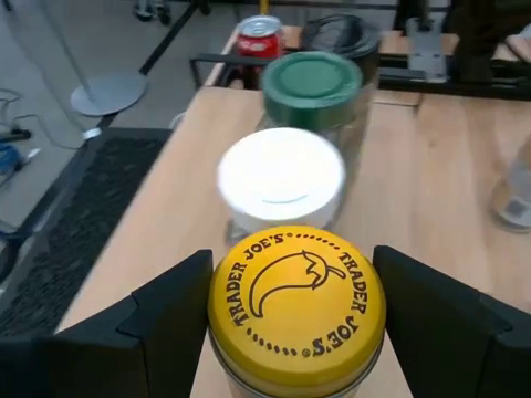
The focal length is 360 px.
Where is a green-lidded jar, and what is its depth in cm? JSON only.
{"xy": [313, 85], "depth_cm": 15.8}
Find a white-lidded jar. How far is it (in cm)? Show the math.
Pixel: (279, 176)
Endpoints: (218, 190), (346, 170)
Size in the image = √((346 − 218)² + (190 − 170)²) = 130 px
Actual size ≈ 4.6 cm
Depth = focal length × actual size / size in the image = 360 × 4.6 / 130 = 12.7 cm
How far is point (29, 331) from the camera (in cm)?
55.0
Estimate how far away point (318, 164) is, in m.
0.131
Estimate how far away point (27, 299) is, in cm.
58.3
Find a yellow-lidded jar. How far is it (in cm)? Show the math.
Pixel: (295, 304)
Endpoints: (208, 311), (385, 311)
Size in the image = 385 − 208 = 177 px
Actual size ≈ 4.5 cm
Depth = focal length × actual size / size in the image = 360 × 4.5 / 177 = 9.2 cm
